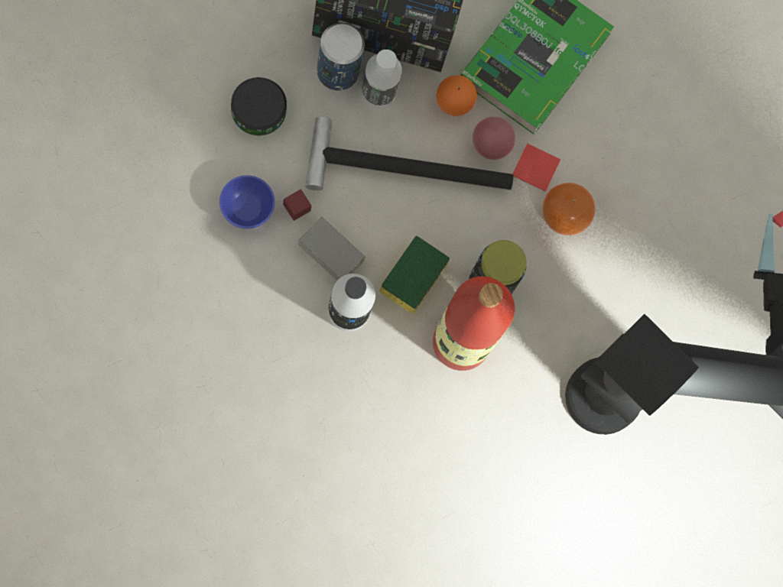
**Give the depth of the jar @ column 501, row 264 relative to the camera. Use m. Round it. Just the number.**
2.5

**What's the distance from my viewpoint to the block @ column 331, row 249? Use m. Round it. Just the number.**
2.6

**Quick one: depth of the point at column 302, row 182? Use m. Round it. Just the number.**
2.7

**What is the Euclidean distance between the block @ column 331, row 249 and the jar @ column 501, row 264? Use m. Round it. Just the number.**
0.3

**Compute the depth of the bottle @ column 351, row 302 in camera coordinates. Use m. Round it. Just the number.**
2.5

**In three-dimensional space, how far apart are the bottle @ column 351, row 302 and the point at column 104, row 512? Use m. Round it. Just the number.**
0.5

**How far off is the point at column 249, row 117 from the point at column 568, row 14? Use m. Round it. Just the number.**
0.5

